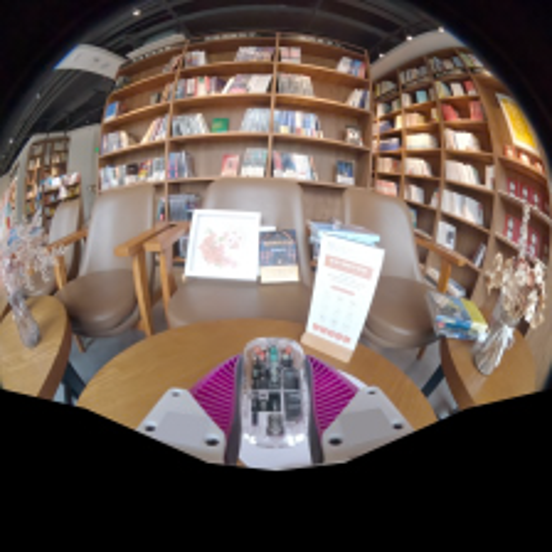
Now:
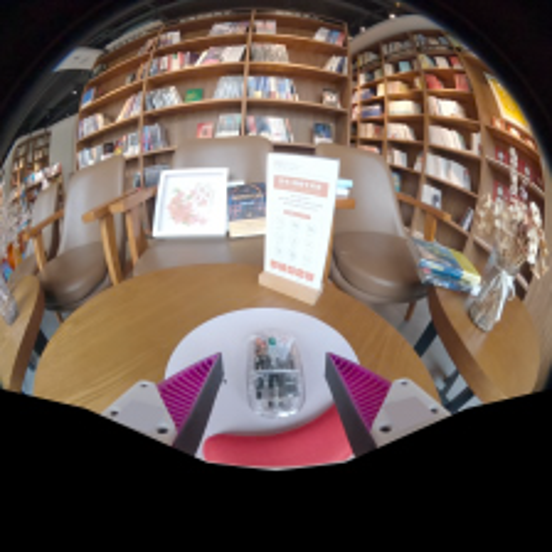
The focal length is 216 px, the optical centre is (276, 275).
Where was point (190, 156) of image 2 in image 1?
[223, 196]
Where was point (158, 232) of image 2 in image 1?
[190, 272]
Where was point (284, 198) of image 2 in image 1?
[333, 275]
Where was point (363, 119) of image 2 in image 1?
[381, 153]
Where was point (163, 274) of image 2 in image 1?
[210, 326]
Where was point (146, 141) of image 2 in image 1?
[171, 168]
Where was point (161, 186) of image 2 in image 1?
[193, 225]
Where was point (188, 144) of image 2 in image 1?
[220, 183]
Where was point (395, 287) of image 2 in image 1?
[412, 335]
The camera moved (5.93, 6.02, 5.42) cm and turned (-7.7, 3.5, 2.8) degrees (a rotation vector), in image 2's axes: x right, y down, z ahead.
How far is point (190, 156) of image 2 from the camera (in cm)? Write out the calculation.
Match in image 1: (223, 196)
Lens distortion: too large to triangulate
Depth by eye ≈ 79.1 cm
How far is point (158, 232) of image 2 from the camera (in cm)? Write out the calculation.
Match in image 1: (190, 272)
Lens distortion: too large to triangulate
Depth by eye ≈ 73.4 cm
